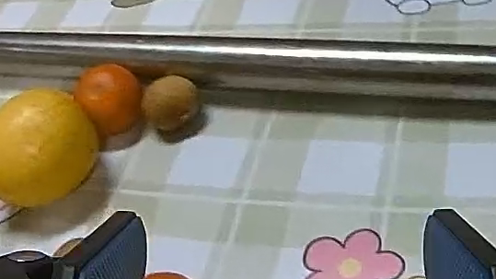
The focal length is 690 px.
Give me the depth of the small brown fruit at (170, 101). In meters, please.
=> I'd estimate 0.348 meters.
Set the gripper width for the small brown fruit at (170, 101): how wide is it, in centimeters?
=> Just about 3.0 centimeters.
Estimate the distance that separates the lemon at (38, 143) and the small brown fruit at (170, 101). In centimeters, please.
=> Around 7.2 centimeters.
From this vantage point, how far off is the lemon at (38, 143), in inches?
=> 12.1 inches from the camera.
